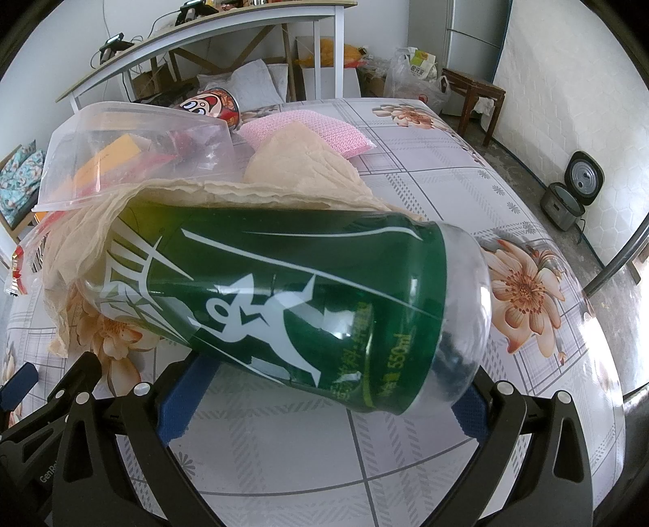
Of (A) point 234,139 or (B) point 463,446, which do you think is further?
(A) point 234,139

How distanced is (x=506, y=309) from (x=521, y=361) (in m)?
0.034

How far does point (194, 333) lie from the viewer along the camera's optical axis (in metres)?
0.071

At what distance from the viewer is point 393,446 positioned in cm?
8.8

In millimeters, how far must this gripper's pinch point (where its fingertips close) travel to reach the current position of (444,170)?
190

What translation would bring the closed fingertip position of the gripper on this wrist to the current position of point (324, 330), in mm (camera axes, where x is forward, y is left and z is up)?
(-71, 1, 22)

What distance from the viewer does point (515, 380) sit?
0.324 ft

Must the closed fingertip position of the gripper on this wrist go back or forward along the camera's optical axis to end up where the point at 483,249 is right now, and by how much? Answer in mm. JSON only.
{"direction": "forward", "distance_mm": 21}

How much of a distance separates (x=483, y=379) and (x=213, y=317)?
0.091 metres

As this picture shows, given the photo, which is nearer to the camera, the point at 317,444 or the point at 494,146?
the point at 317,444

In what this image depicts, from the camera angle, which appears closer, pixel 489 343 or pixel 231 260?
pixel 231 260

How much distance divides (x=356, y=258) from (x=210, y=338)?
0.050 m

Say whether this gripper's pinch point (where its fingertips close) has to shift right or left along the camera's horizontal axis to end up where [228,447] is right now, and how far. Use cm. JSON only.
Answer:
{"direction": "left", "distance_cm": 4.5}

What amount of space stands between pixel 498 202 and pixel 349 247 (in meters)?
0.198

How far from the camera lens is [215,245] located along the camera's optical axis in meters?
0.066

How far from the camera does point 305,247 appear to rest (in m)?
0.065

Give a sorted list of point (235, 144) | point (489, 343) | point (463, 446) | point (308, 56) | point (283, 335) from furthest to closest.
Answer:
point (308, 56) > point (235, 144) > point (489, 343) > point (463, 446) > point (283, 335)

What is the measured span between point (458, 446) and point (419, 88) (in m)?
1.620

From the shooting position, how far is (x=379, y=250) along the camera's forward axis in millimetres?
63

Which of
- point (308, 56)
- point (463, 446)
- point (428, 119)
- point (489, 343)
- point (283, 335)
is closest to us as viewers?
point (283, 335)

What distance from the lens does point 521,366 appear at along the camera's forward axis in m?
0.102

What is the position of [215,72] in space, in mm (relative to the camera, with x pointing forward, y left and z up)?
(1097, 681, 1242)

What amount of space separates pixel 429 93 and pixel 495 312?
5.140ft

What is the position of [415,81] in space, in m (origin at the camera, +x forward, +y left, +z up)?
(1.084, -0.536, 1.102)

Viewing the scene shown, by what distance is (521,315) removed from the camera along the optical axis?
120 millimetres

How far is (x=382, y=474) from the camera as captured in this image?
8.0cm

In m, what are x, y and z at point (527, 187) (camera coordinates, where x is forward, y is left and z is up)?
(1.024, -1.179, 0.474)
